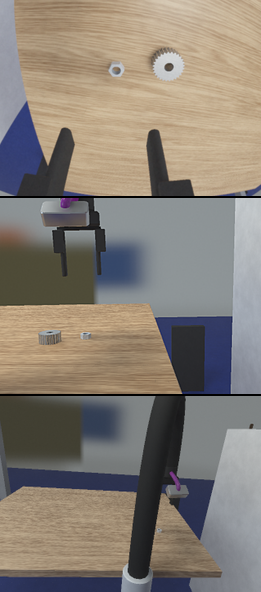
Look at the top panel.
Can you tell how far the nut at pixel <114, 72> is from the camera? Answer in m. Close to 0.239 m.
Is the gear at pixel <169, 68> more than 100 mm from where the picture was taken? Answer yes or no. yes
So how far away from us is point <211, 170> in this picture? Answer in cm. Point <211, 170> sits about 44.0 cm away.
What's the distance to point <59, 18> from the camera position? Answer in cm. Close to 19.2 cm.
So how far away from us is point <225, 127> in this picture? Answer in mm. It's about 322 mm away.
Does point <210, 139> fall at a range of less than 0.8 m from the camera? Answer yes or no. yes
